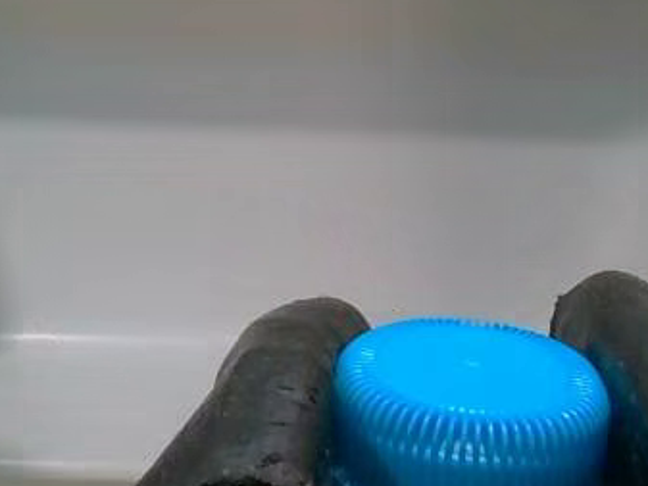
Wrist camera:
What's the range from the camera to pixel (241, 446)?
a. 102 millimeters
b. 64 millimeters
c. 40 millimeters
b
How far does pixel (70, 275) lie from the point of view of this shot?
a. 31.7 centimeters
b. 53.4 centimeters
a
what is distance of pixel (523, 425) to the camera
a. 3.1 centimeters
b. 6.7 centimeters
b
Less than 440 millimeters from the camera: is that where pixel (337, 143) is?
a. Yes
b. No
a
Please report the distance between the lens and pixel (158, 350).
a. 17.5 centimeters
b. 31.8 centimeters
b
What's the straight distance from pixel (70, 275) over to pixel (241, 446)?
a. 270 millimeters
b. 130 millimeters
a
